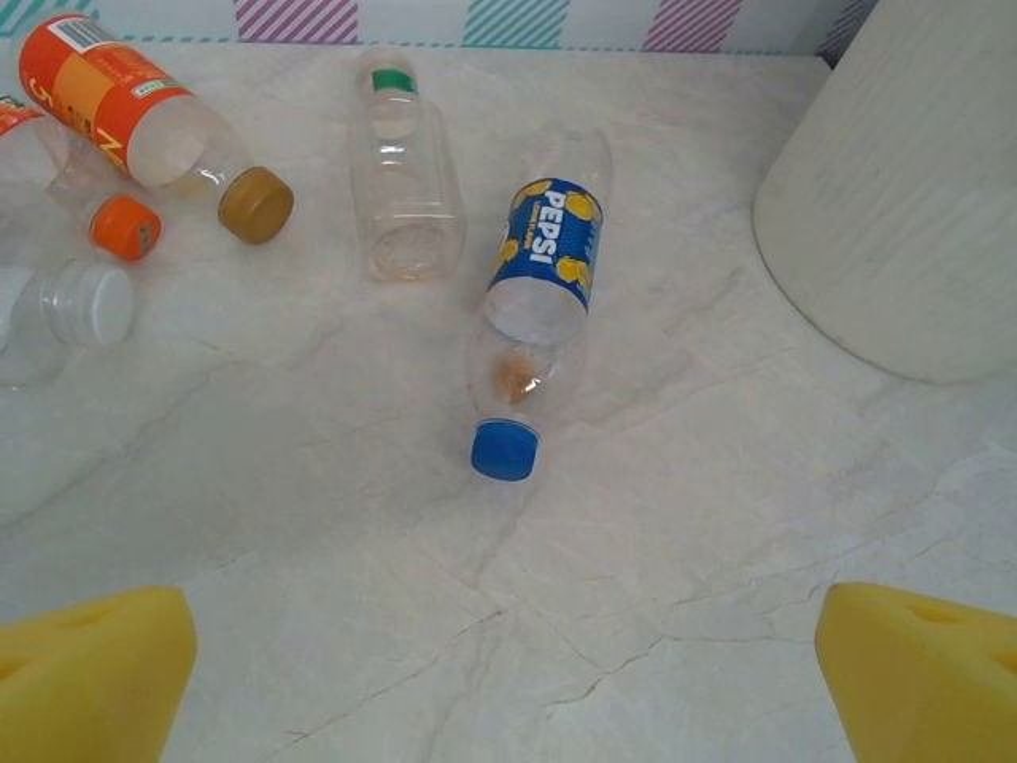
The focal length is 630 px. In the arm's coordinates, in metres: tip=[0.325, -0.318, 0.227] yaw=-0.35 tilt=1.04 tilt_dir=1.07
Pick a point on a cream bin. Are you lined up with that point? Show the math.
Cream bin: pixel (908, 191)
Going straight down, the gripper lands at: (381, 719)
Gap right in the picture ≈ 0.250 m
Gap up in the picture ≈ 0.248 m
Picture right, in the arm's axes = (cos(yaw), sin(yaw)) = (cos(-0.35), sin(-0.35)) = (0.939, -0.343)
Picture up, in the arm's axes = (-sin(yaw), cos(yaw)) = (0.343, 0.939)
Move = gap right * picture right + gap up * picture up = 0.250 * (0.939, -0.343) + 0.248 * (0.343, 0.939) = (0.320, 0.147) m
Goal = tip + move = (0.325, -0.318) + (0.320, 0.147) = (0.645, -0.171) m
Distance to move = sqrt(0.320^2 + 0.147^2) = 0.352 m
Lined up (within 0.02 m)? 0.352 >= 0.02, so no
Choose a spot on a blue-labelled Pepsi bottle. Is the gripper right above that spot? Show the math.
Blue-labelled Pepsi bottle: pixel (542, 302)
Going straight down, the gripper lands at: (381, 719)
Gap right in the picture ≈ 0.058 m
Gap up in the picture ≈ 0.184 m
Picture right, in the arm's axes = (cos(yaw), sin(yaw)) = (cos(-0.35), sin(-0.35)) = (0.939, -0.343)
Picture up, in the arm's axes = (-sin(yaw), cos(yaw)) = (0.343, 0.939)
Move = gap right * picture right + gap up * picture up = 0.058 * (0.939, -0.343) + 0.184 * (0.343, 0.939) = (0.118, 0.153) m
Goal = tip + move = (0.325, -0.318) + (0.118, 0.153) = (0.443, -0.165) m
Distance to move = sqrt(0.118^2 + 0.153^2) = 0.193 m
Lined up (within 0.02 m)? 0.193 >= 0.02, so no
